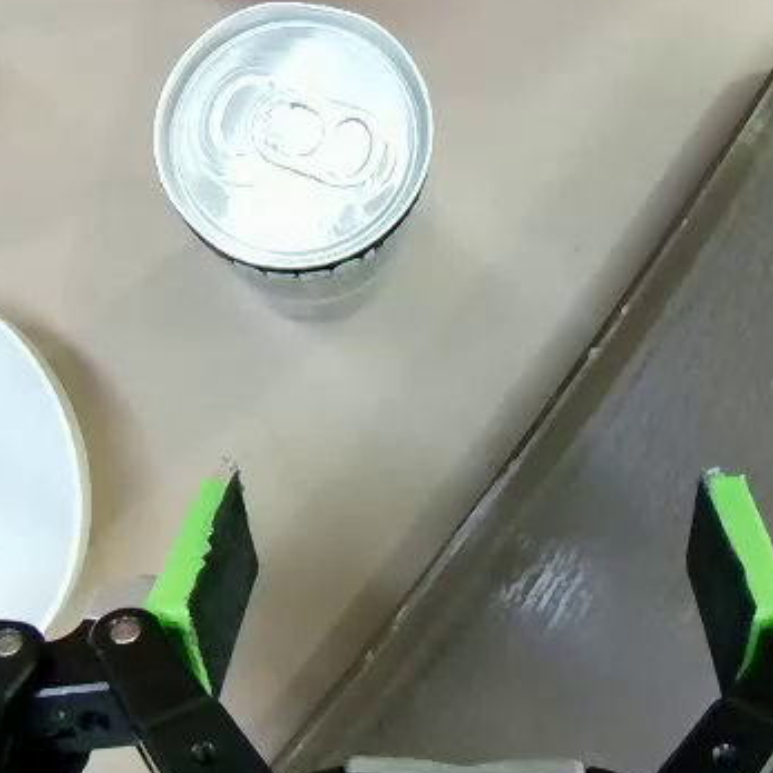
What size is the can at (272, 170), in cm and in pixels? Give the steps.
Physical size ≈ 4.9 cm
Endpoints: (220, 255), (367, 18)
Size in the image = √((367 − 220)² + (255 − 18)²) = 279 px
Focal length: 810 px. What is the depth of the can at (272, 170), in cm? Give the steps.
Depth = focal length × physical size ÷ size in the image = 810 × 4.9 ÷ 279 = 14.2 cm
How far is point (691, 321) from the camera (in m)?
0.26
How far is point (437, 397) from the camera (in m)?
0.25
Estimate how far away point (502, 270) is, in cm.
25.7
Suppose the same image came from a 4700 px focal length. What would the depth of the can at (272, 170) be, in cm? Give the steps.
Depth = focal length × physical size ÷ size in the image = 4700 × 4.9 ÷ 279 = 82.5 cm
